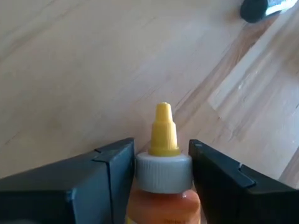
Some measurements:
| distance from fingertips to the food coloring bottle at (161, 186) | 2.8 centimetres |
